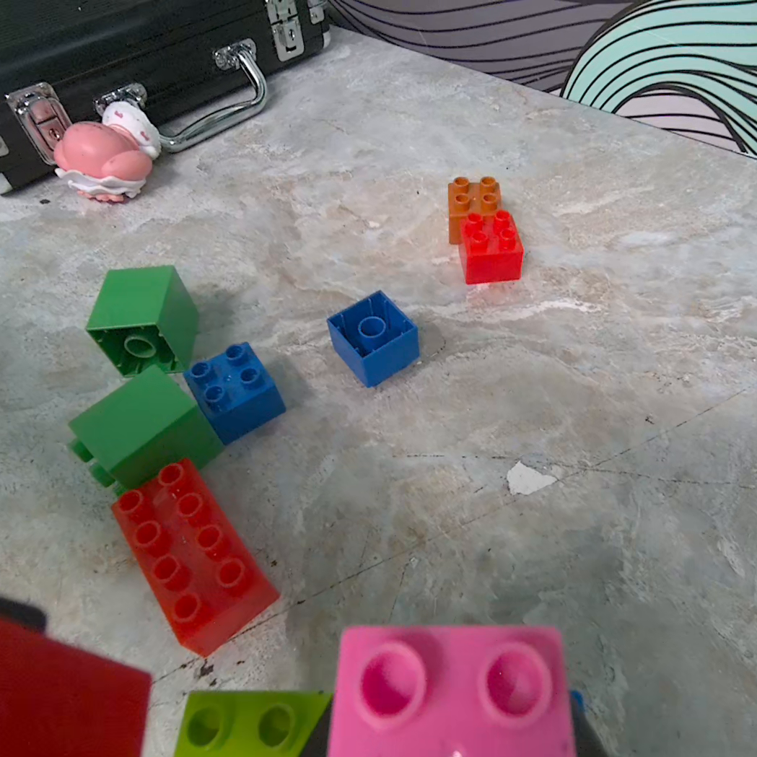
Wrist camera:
- To fix the centring error on the long red brick at (193, 555), should the camera be rotated right or left?
- left
- To help a person at the camera spot the pink brick at (447, 749), should I tell them it's left or right of the long red brick at (193, 555)?
- right
